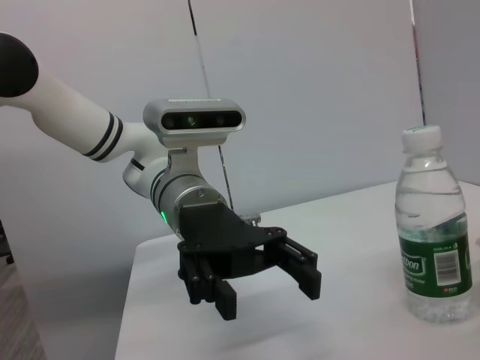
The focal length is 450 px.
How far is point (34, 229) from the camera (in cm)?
81.5
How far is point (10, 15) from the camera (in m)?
0.765
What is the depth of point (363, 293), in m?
0.505
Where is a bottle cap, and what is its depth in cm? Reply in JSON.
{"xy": [421, 139], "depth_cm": 38.9}
